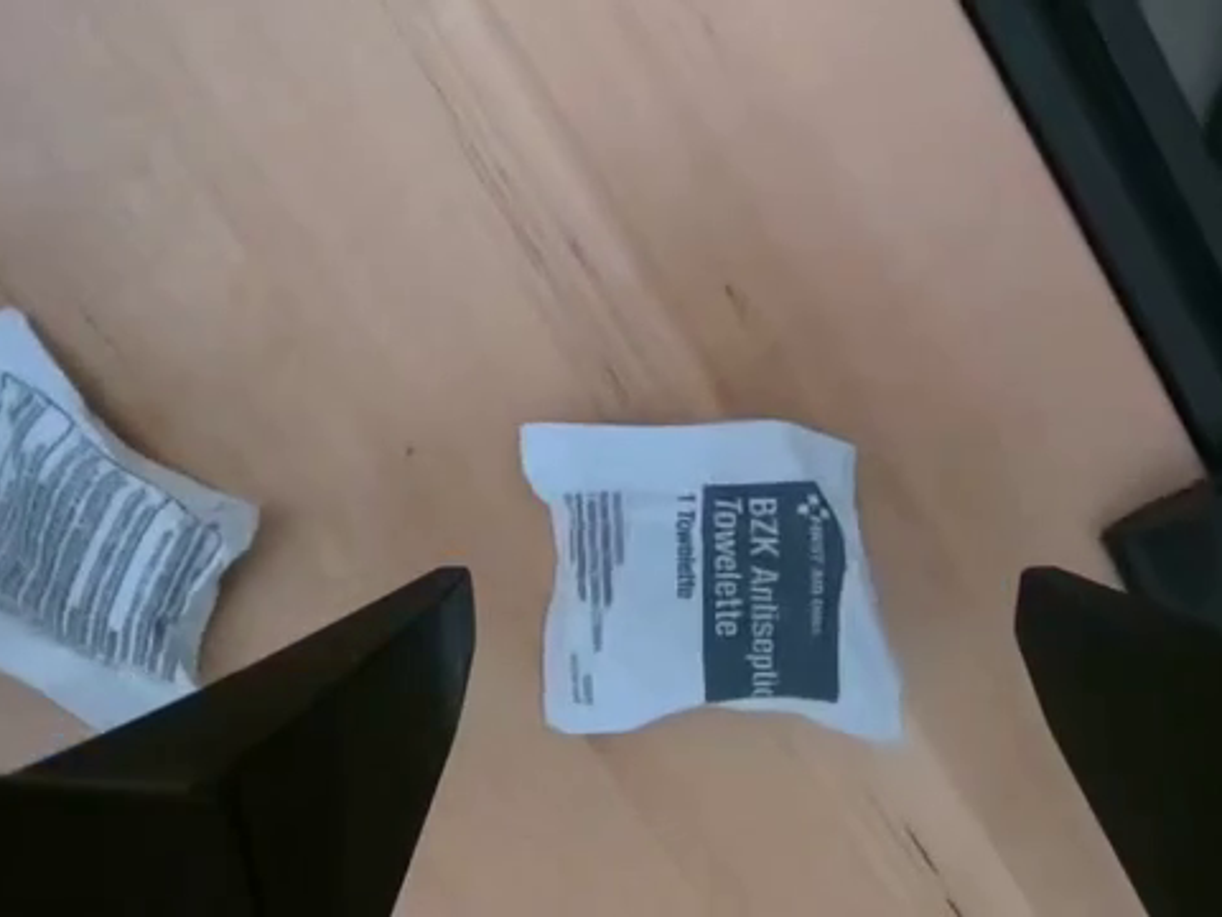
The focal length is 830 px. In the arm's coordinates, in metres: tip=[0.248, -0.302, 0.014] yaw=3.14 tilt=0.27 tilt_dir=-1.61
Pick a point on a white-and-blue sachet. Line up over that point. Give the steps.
White-and-blue sachet: at (714, 612)
Spot straight below the gripper: (749, 587)
Gap right in the picture ≈ -0.005 m
Gap up in the picture ≈ -0.004 m
Picture right, in the arm's axes = (cos(yaw), sin(yaw)) = (cos(3.14), sin(3.14)) = (-1.000, 0.002)
Picture up, in the arm's axes = (-sin(yaw), cos(yaw)) = (-0.002, -1.000)
Move = gap right · picture right + gap up · picture up = -0.005 · (-1.000, 0.002) + (-0.004) · (-0.002, -1.000) = (0.005, 0.004) m
Goal = tip + move = (0.248, -0.302) + (0.005, 0.004) = (0.253, -0.298) m
Distance to move = √(0.005² + 0.004²) = 0.006 m
Lined up before moving (within 0.02 m)? 0.006 < 0.02, so yes
